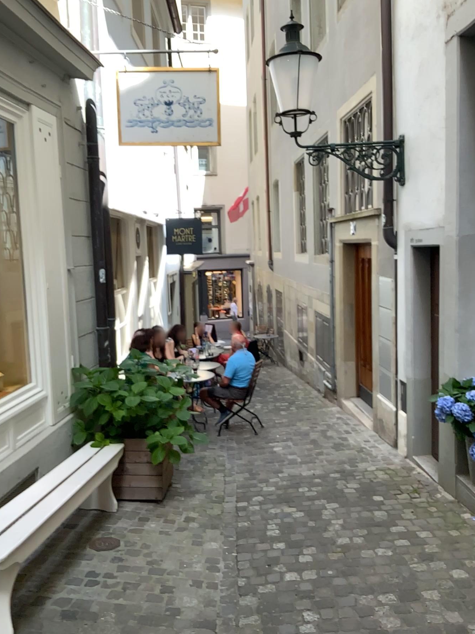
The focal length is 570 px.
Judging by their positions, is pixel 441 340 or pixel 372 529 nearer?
pixel 372 529

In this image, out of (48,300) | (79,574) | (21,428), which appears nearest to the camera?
(79,574)

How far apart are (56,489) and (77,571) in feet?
1.65

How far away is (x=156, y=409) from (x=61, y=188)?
1.87 m

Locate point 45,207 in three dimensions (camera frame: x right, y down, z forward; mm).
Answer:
(-1371, -783, 4058)

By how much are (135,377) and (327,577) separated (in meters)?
2.13

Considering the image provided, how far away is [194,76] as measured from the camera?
15.1 ft

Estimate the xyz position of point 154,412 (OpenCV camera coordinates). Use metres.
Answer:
(-0.68, 0.77, 4.65)

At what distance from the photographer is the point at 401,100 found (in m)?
4.96

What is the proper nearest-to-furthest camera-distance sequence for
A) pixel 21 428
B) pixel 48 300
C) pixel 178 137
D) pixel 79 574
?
pixel 79 574, pixel 21 428, pixel 48 300, pixel 178 137

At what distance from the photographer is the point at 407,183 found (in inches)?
192

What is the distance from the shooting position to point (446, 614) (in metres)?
2.77

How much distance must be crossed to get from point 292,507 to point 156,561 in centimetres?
120

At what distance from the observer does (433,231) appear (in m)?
4.47

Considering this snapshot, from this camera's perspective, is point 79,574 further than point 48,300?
No

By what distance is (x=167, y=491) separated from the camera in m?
4.59

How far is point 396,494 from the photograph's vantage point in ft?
14.4

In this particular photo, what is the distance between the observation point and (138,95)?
460 cm

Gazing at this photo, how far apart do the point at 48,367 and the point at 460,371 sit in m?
3.05

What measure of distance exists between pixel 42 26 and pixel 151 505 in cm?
341

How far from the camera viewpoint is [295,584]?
3.15m

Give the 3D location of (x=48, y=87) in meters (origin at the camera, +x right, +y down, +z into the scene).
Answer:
(-1.38, -1.67, 4.13)

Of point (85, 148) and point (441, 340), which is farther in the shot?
point (85, 148)
